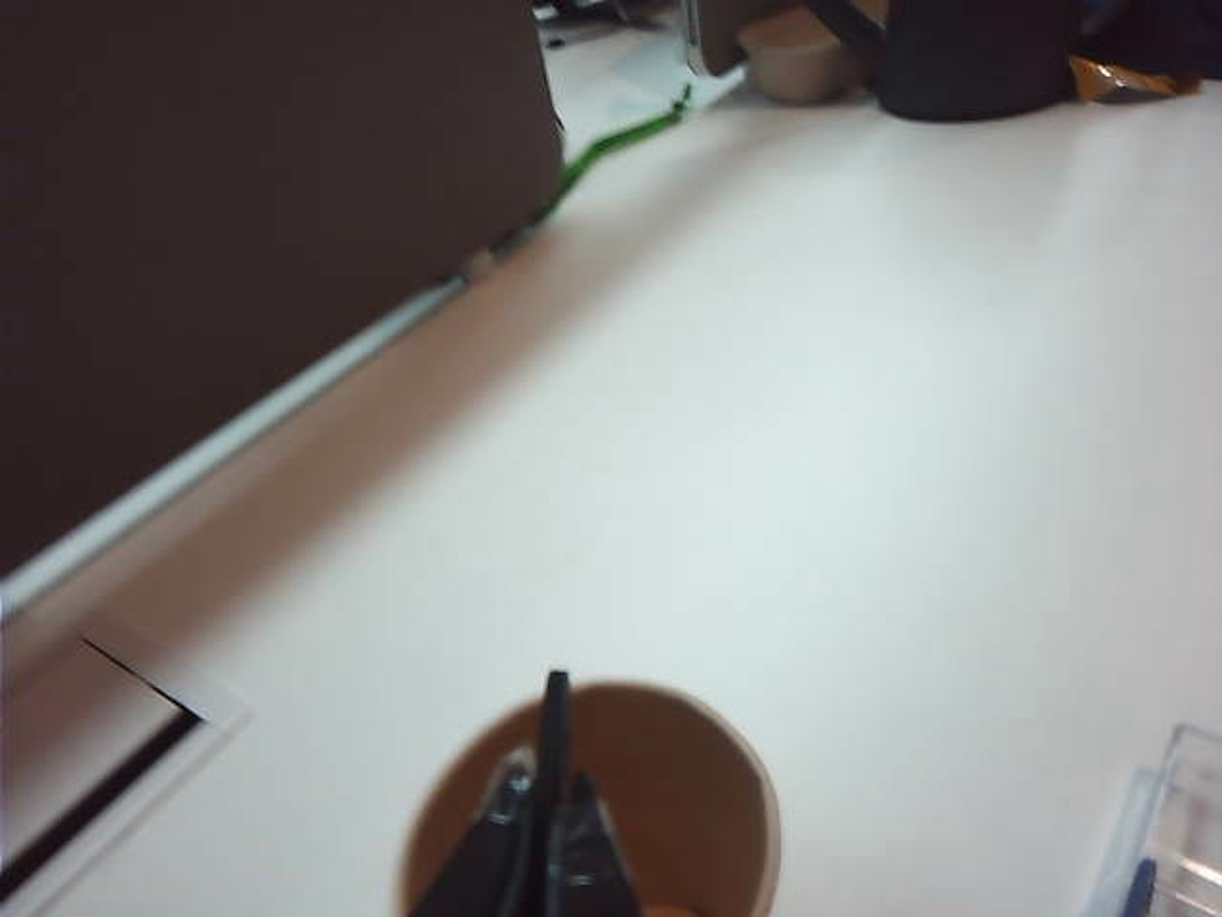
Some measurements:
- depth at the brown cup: 20 cm
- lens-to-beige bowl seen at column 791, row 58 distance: 71 cm
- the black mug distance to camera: 63 cm
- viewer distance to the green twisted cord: 73 cm
